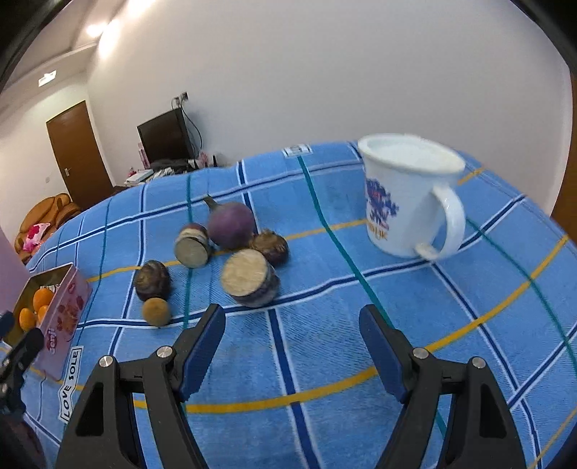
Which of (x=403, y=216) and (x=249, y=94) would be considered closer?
(x=403, y=216)

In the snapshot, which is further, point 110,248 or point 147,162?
point 147,162

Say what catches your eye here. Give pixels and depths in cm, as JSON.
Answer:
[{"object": "purple round fruit", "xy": [230, 224], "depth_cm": 21.2}, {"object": "blue checked cloth", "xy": [324, 360], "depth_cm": 13.0}, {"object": "white mug", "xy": [407, 194], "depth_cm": 15.0}]

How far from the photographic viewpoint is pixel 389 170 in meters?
0.15

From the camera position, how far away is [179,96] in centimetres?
128.3

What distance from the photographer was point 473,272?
0.16m

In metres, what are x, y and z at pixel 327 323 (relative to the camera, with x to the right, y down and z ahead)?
(0.026, 0.054, 0.152)

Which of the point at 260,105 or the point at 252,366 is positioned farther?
the point at 260,105

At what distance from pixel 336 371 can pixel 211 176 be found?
0.27 meters

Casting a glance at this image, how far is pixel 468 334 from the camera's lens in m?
0.12

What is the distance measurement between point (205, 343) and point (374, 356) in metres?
0.07

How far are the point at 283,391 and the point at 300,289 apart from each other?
85 mm

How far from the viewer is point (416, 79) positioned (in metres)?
0.66

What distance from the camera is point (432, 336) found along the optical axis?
12.7 cm

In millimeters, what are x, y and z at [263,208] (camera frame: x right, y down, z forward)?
(-33, -48, 257)

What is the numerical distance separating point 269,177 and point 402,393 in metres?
0.26

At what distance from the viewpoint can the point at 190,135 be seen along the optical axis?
148.5 centimetres

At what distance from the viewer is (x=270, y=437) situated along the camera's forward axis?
0.311 feet
